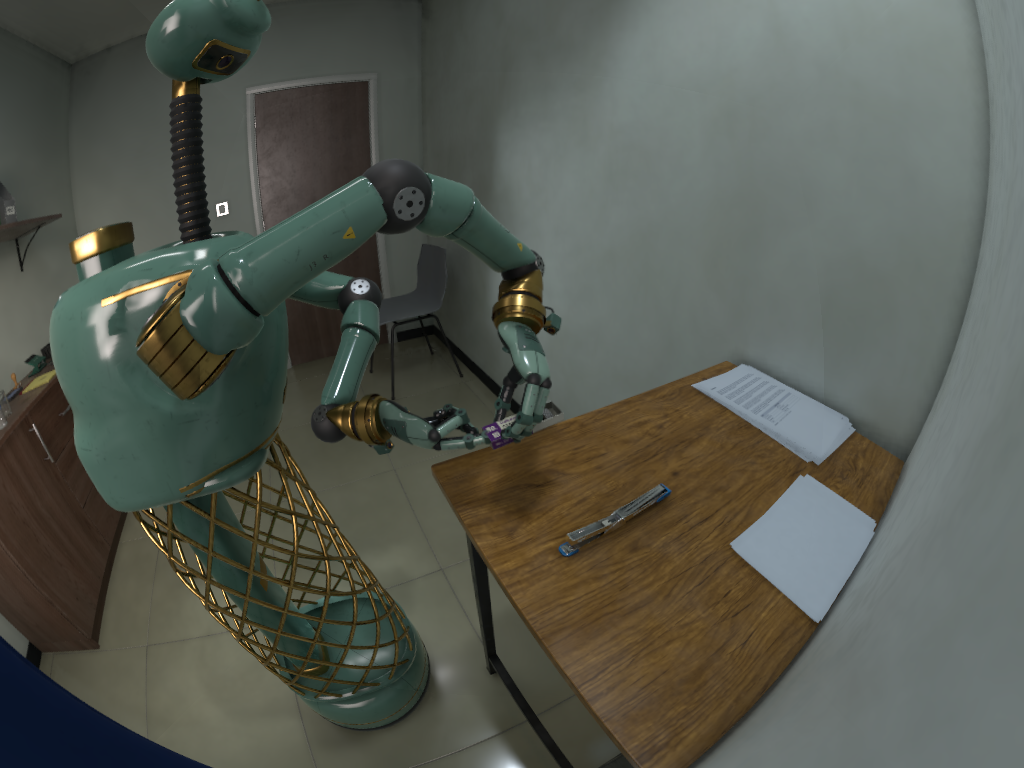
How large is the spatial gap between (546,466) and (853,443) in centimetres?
61.3

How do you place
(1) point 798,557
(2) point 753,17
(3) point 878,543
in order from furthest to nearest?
(2) point 753,17 → (1) point 798,557 → (3) point 878,543

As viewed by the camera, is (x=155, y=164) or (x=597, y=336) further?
(x=155, y=164)

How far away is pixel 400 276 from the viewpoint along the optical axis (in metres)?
2.81

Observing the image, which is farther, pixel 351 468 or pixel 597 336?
pixel 351 468

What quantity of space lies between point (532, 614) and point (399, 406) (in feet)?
0.93

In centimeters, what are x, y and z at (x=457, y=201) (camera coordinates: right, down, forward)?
(-5.2, -17.3, 34.8)

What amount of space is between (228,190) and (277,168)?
36.3cm

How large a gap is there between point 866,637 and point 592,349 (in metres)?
1.31

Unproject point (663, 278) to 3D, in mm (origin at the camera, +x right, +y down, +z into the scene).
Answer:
(422, -294, 1026)

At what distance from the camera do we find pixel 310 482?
161.8 cm

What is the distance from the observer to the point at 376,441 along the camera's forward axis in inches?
18.64

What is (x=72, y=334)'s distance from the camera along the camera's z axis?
0.746ft

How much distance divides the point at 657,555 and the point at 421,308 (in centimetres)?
212.4

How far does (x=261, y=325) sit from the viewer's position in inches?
11.37

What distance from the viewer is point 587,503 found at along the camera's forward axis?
500 mm

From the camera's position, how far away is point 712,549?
1.362 ft

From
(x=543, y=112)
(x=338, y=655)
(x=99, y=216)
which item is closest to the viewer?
(x=338, y=655)

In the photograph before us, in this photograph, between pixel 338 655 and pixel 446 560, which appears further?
pixel 446 560

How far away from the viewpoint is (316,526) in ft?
1.86

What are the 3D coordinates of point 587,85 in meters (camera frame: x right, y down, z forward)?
(0.244, -0.963, 1.015)

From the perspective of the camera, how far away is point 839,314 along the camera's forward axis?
1.989 feet

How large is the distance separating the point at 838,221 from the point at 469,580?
142.6 cm
